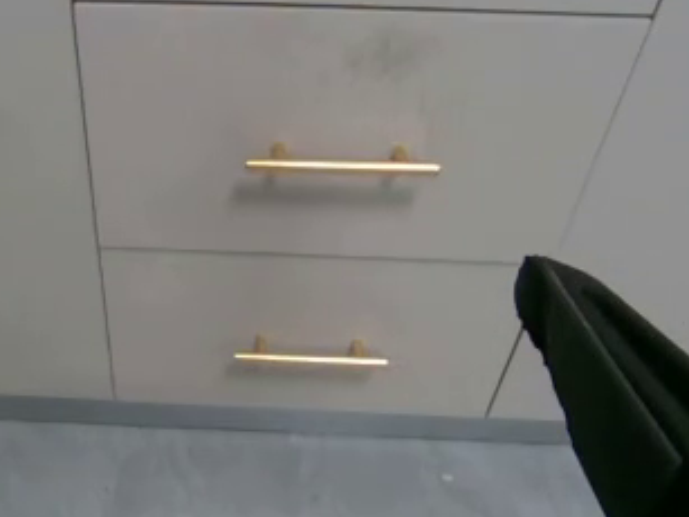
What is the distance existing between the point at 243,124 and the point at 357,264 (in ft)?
0.605

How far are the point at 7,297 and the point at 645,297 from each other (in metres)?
0.625

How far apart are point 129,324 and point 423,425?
1.216ft

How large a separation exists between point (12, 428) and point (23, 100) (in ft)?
1.361

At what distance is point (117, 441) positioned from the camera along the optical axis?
79.6 cm

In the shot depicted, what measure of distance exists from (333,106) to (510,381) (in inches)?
16.02

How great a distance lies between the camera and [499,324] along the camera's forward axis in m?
0.786

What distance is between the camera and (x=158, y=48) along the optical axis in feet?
1.786

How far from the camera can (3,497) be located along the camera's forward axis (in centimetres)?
72.0

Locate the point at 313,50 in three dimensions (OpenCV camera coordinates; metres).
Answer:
(-0.025, -0.155, 0.563)

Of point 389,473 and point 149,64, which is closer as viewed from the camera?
point 149,64

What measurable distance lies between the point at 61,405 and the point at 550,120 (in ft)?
1.891

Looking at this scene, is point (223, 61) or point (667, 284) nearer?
point (223, 61)

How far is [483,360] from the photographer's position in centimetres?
82.3

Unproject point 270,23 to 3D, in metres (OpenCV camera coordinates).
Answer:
(-0.055, -0.171, 0.546)

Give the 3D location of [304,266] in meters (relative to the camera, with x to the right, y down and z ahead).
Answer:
(-0.040, 0.007, 0.703)

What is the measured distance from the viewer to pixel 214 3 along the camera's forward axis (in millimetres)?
530

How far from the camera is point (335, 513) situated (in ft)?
2.543

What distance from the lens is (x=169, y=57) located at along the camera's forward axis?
0.551 metres

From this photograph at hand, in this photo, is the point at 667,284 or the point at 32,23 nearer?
the point at 32,23

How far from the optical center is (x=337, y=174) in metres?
0.639
